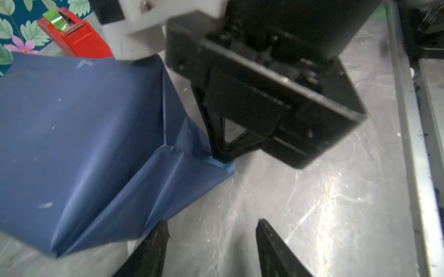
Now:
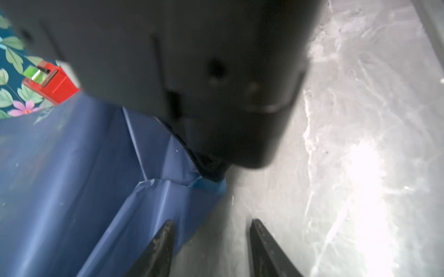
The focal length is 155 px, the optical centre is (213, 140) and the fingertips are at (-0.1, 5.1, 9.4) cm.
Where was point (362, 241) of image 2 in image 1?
[322, 228]
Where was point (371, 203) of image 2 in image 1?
[334, 204]
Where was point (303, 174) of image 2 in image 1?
[291, 175]
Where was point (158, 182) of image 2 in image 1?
[176, 151]
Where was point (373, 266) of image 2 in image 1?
[326, 244]
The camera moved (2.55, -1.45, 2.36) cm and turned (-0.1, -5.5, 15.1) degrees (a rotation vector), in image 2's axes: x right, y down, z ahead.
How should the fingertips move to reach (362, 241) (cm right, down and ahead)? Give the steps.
Same point in image 1: (322, 228)
Lens distortion: small
Corrected for the turn = (322, 228) rotated by (0.1, 5.5, -15.1) degrees = (367, 199)
Disparity in y = 199 - 241 = -42 px
Pixels from centre = 199 - 140 = 59 px
Depth = (focal length × move down - pixels from centre × move ahead) / disparity = (155 × (-1.45) - 59 × 2.36) / (-42) = (-224.75 - 139.24) / (-42) = -363.99 / (-42) = 8.7 cm
Right of the camera ≈ 8.4 cm
Down from the camera ≈ 5.3 cm
From the fingertips = (right, down, depth) - fingertips = (8.4, 5.3, 8.7) - (-0.1, 5.1, 9.4) = (8.5, 0.2, -0.7) cm
Would closing now pinch that exact spot? no
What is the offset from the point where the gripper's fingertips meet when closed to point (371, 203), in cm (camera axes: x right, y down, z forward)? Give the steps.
Same point in image 1: (334, 204)
Lens distortion: small
Corrected for the turn = (334, 204) rotated by (0.1, 5.5, -15.1) degrees = (374, 171)
Disparity in y = 171 - 203 = -32 px
Pixels from centre = 171 - 140 = 31 px
Depth = (focal length × move down - pixels from centre × move ahead) / disparity = (155 × (-1.45) - 31 × 2.36) / (-32) = (-224.75 - 73.16) / (-32) = -297.91 / (-32) = 9.3 cm
Right of the camera ≈ 9.5 cm
Down from the camera ≈ 3.6 cm
From the fingertips = (right, down, depth) - fingertips = (9.5, 3.6, 9.3) - (-0.1, 5.1, 9.4) = (9.6, -1.5, -0.1) cm
Would closing now pinch that exact spot? no
